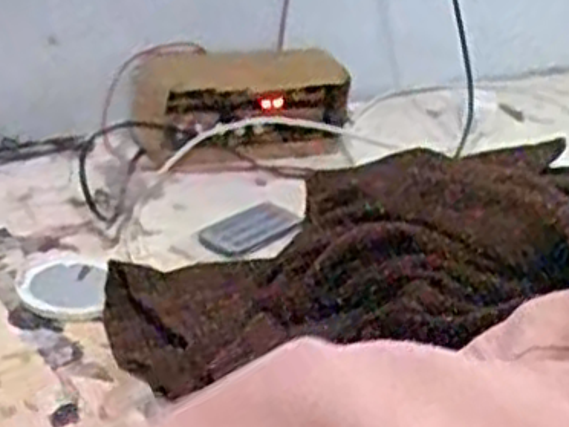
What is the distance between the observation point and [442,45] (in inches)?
41.12

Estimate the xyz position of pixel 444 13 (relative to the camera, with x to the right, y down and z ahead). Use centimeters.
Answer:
(16.2, -20.3, 102.7)

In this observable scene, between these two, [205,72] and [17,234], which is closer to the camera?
[17,234]

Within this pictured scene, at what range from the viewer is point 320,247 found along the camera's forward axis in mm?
613

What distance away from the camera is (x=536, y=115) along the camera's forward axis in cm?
105.8

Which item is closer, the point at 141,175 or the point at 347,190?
the point at 347,190

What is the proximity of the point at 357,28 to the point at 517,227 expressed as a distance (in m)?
0.48

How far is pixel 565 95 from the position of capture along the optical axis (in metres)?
1.12

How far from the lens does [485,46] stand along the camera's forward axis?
3.901 feet

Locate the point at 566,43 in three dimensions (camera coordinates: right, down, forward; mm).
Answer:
(358, -215, 1287)

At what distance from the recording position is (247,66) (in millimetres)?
908

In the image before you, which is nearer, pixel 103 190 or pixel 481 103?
pixel 103 190

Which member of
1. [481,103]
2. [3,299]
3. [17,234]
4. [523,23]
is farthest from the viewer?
[523,23]

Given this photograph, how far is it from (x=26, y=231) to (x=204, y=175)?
6.55 inches

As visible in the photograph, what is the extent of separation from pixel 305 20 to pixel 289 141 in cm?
14.9

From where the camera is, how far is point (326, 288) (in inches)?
23.74

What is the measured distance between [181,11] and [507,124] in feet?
1.14

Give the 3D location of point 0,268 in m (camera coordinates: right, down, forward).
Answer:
(-0.195, 0.038, 0.686)

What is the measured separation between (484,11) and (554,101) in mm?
153

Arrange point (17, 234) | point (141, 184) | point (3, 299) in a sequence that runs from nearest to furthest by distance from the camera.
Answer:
point (3, 299)
point (17, 234)
point (141, 184)

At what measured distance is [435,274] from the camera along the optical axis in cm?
58.3

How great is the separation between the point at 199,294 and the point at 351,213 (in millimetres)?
114

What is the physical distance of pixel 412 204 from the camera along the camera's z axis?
597 millimetres
